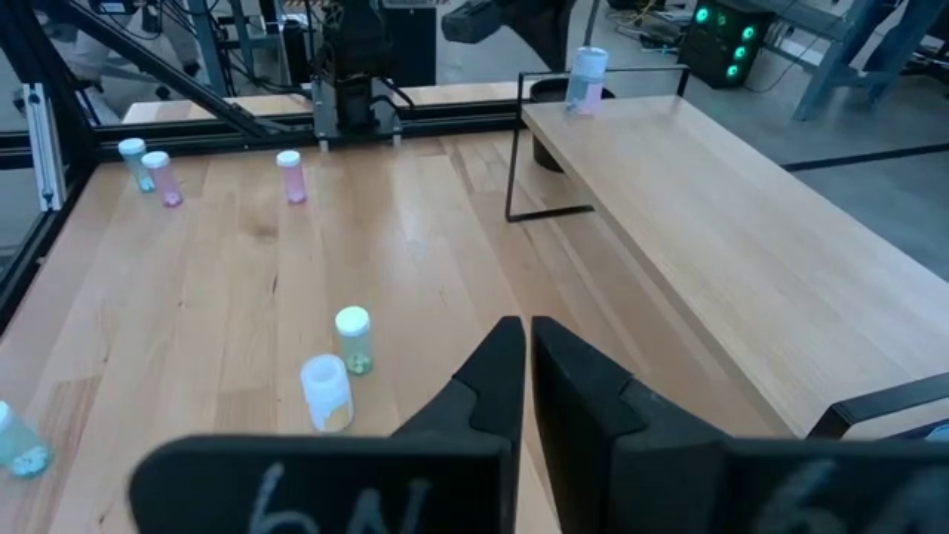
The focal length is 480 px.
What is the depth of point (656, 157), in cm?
43.9
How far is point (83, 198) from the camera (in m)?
0.59
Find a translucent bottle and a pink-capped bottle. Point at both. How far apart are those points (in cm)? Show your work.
Translucent bottle: pixel (353, 316), depth ~ 38.8 cm
Pink-capped bottle: pixel (288, 157), depth ~ 56.8 cm
Gap across the image ~ 21.0 cm
Depth gap = 56.8 - 38.8 = 18.0 cm
Distance = sqrt(gap across the image**2 + depth gap**2) = sqrt(21.0**2 + 18.0**2) = 27.7 cm
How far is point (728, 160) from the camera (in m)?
0.45
